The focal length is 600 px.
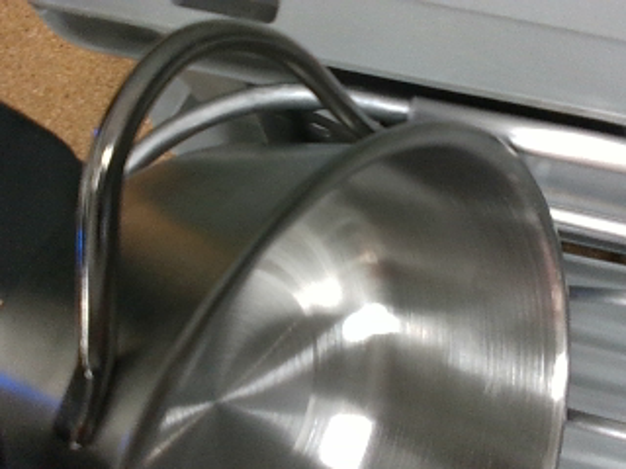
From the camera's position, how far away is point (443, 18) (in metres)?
0.110

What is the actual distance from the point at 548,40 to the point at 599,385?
12.2 centimetres

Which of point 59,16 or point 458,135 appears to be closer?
point 458,135

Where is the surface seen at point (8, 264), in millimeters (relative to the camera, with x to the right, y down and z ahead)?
(-64, 6, 123)

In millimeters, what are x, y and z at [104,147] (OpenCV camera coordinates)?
(-23, -9, 63)

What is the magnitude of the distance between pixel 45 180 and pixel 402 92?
7.7 centimetres

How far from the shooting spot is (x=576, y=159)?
10.9 centimetres

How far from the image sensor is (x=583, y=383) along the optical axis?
187 mm

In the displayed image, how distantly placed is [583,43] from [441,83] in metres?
0.026

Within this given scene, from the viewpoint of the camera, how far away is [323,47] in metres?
0.111

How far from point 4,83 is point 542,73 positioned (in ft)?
0.892

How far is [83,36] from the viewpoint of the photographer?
13.0 cm

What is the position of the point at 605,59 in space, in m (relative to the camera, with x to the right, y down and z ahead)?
(0.050, -0.031, 0.107)

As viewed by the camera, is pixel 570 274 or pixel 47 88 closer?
pixel 570 274

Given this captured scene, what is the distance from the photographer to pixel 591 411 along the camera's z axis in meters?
0.185

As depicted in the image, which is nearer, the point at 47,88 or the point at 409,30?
the point at 409,30

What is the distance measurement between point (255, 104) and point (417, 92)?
0.031 m

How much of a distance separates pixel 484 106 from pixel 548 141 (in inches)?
0.52

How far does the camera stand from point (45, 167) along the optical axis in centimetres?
12.7

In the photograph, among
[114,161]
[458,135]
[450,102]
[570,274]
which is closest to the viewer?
[114,161]

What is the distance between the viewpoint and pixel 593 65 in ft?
0.352

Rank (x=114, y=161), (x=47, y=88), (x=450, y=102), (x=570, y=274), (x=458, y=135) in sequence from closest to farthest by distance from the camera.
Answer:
(x=114, y=161)
(x=458, y=135)
(x=450, y=102)
(x=570, y=274)
(x=47, y=88)

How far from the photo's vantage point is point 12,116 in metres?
0.117
